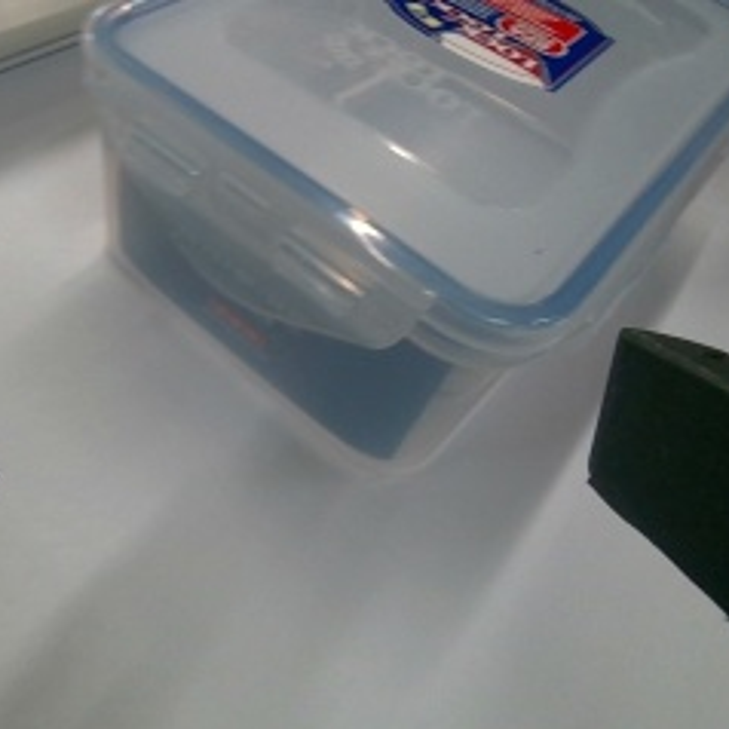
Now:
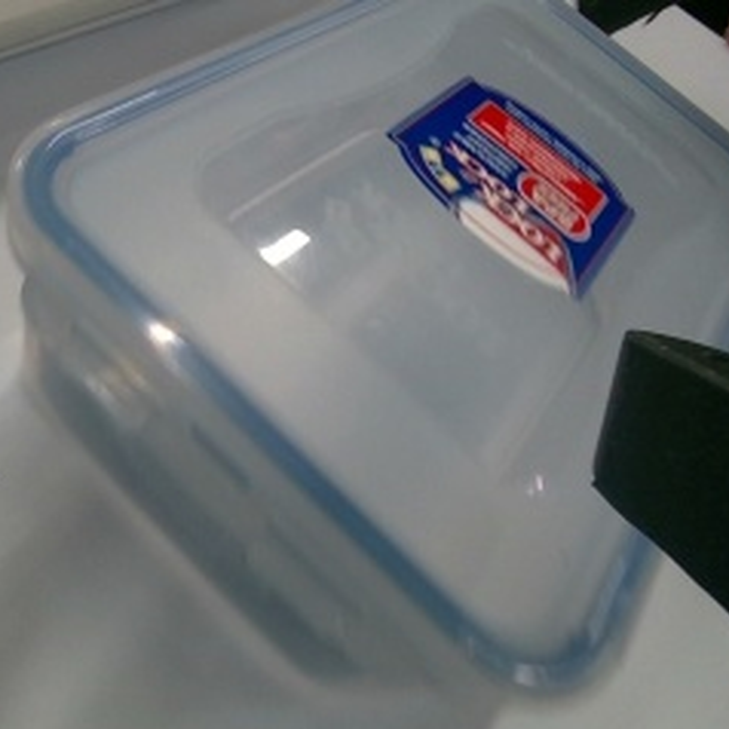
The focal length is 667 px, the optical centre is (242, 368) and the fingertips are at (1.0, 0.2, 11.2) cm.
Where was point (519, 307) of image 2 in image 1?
[497, 96]
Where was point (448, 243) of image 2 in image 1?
[431, 58]
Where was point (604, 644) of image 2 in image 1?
[581, 302]
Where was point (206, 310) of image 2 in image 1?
[236, 102]
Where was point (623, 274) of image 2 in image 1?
[602, 79]
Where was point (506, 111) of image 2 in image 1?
out of view
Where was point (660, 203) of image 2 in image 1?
[643, 36]
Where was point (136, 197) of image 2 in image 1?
[179, 41]
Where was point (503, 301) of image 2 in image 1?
[483, 92]
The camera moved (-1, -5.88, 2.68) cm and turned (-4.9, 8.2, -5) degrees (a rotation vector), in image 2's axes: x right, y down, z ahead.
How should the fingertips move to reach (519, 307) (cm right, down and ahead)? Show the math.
In image 1: (497, 96)
Lens distortion: small
Corrected for the turn = (497, 96) rotated by (4.9, -8.2, 5) degrees = (424, 61)
Disparity in y = 61 - 307 = -246 px
Pixels from centre = 61 - 368 = -307 px
Depth = (focal length * move down - pixels from centre * move ahead) / disparity = (667 * (-5.88) - (-307) * 2.68) / (-246) = (-3921.96 - (-822.76)) / (-246) = -3099.2 / (-246) = 12.6 cm
Right of the camera = (x - centre x) * depth / focal length = (519 - 242) * 12.6 / 667 = 5.2 cm
Down from the camera = (y - centre y) * depth / focal length = (307 - 368) * 12.6 / 667 = -1.2 cm
From the fingertips = (right, down, depth) - fingertips = (5.2, -1.2, 12.6) - (1.0, 0.2, 11.2) = (4.2, -1.4, 1.4) cm
Between the fingers? no
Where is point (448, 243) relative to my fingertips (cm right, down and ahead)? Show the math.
In image 1: (431, 58)
Lens distortion: small
Corrected for the turn = (431, 58) rotated by (4.9, -8.2, 5) degrees = (366, 11)
Disparity in y = 11 - 243 = -232 px
Pixels from centre = 11 - 368 = -357 px
Depth = (focal length * move down - pixels from centre * move ahead) / disparity = (667 * (-5.88) - (-357) * 2.68) / (-232) = (-3921.96 - (-956.76)) / (-232) = -2965.2 / (-232) = 12.8 cm
Right of the camera = (x - centre x) * depth / focal length = (448 - 242) * 12.8 / 667 = 4.0 cm
Down from the camera = (y - centre y) * depth / focal length = (243 - 368) * 12.8 / 667 = -2.4 cm
From the fingertips = (right, down, depth) - fingertips = (4.0, -2.4, 12.8) - (1.0, 0.2, 11.2) = (3.0, -2.6, 1.6) cm
Between the fingers? no
